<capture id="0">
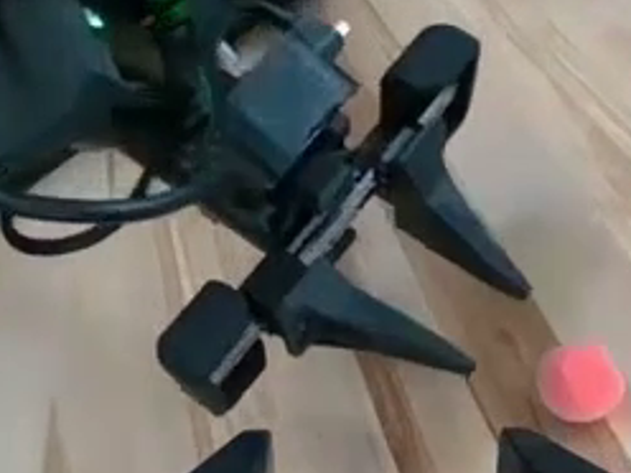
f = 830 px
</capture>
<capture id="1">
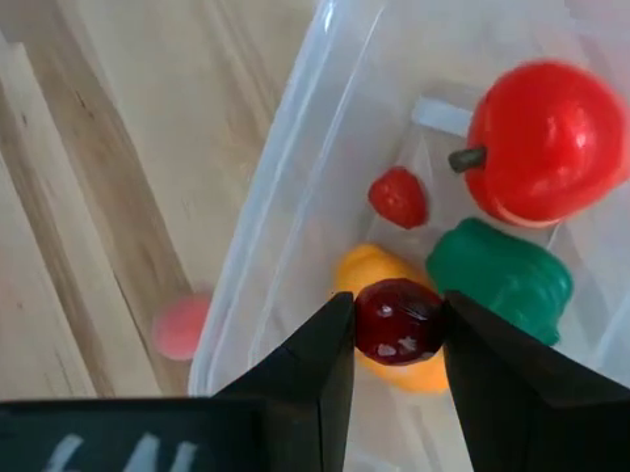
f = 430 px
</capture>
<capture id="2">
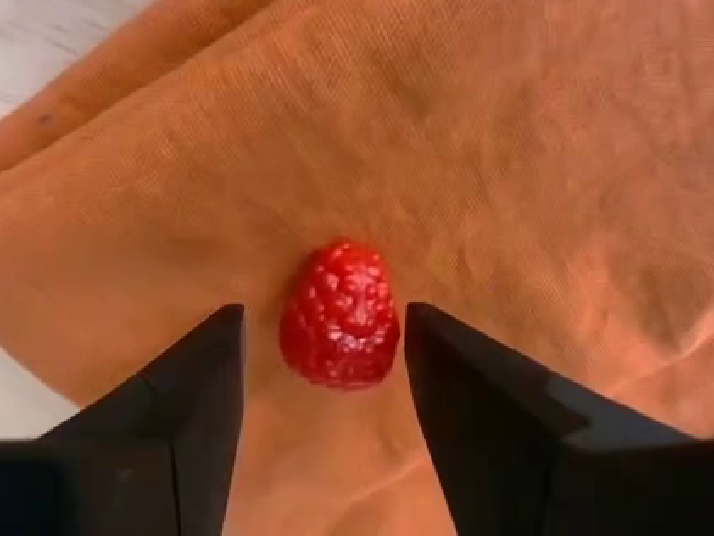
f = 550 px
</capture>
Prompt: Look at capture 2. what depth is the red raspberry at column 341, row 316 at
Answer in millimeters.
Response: 98

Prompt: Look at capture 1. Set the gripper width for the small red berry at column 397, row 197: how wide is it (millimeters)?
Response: 29

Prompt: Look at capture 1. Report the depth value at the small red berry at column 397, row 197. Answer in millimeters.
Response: 182

